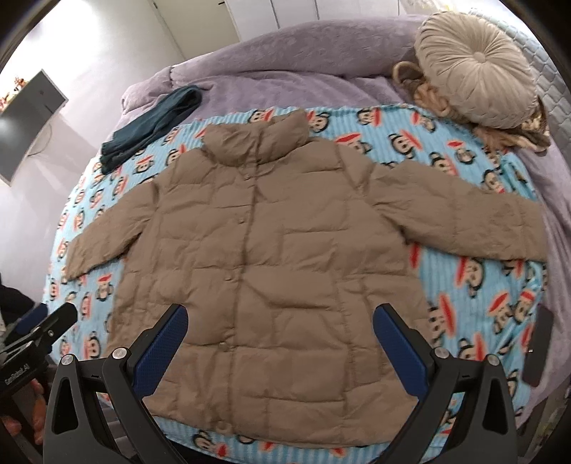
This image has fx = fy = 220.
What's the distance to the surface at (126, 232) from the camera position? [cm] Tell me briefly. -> Roughly 39.5 cm.
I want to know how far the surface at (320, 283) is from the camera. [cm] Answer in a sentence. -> That's 28.8 cm.
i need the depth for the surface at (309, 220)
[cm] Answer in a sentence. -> The camera is 33.5 cm from the surface at (309, 220).
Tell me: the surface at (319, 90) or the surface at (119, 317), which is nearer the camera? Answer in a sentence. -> It's the surface at (119, 317).
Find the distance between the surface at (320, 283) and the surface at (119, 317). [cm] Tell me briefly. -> Best guess: 38.0 cm.
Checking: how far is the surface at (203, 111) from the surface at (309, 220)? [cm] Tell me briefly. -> Just about 53.1 cm.
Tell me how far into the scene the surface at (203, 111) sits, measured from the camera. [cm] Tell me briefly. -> Around 57.0 cm.
